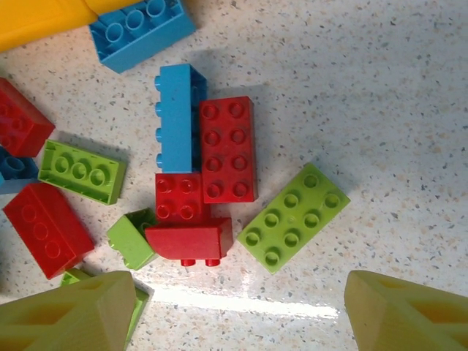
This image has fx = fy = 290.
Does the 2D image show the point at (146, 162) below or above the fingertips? above
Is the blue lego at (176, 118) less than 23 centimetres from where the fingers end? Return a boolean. true
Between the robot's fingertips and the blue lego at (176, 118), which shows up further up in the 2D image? the blue lego at (176, 118)
